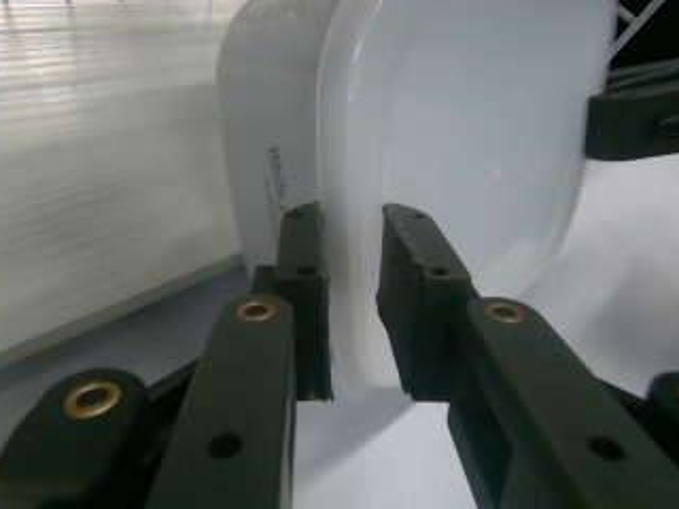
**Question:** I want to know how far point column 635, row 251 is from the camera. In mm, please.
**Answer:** 295 millimeters.

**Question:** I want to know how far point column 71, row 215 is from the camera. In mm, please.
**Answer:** 147 millimeters.

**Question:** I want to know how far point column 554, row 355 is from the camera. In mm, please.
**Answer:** 65 millimeters.

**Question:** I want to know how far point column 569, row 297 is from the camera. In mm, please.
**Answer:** 243 millimeters.

